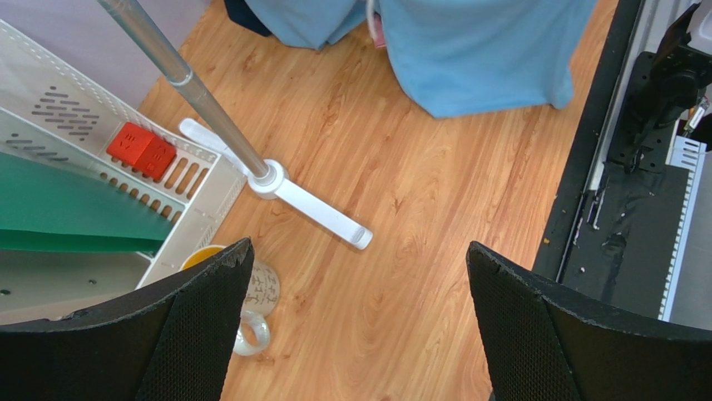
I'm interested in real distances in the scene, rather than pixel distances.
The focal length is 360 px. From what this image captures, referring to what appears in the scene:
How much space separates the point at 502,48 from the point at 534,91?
0.094m

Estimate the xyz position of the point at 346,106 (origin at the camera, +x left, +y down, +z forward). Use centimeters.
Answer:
(2.4, -16.1, 59.6)

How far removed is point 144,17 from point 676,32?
55.3 centimetres

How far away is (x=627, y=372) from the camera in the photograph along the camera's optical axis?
5.9cm

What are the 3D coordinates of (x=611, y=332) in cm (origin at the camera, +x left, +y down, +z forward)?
(-4.4, 2.3, 6.3)

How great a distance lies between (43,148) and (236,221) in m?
0.279

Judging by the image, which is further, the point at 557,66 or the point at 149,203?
the point at 149,203

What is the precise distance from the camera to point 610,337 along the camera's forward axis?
0.207ft

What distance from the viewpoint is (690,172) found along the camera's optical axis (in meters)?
0.497

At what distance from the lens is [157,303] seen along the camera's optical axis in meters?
0.082

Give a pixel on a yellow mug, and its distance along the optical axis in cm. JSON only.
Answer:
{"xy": [259, 288], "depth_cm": 43.2}

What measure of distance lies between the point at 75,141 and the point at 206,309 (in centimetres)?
61.2

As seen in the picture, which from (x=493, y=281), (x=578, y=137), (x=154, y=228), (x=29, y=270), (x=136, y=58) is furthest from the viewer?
(x=136, y=58)

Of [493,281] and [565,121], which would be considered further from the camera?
[565,121]

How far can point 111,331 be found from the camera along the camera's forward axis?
0.213ft

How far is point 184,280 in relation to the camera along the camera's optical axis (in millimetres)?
99

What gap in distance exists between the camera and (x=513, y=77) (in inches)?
21.03

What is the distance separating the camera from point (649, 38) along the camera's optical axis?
0.573m
